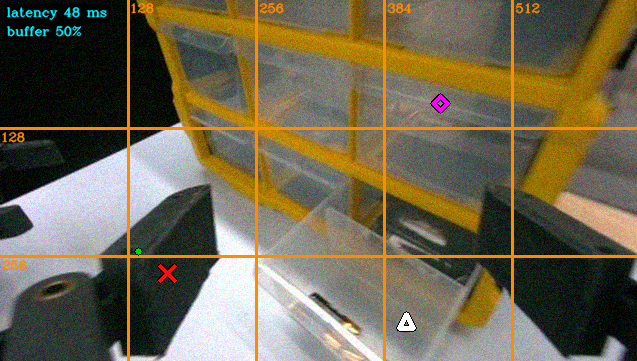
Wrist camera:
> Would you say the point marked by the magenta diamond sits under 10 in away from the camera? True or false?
True.
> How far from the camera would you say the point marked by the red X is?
2.8 in.
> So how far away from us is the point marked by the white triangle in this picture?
11.2 in.
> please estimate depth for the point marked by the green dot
2.5 in.
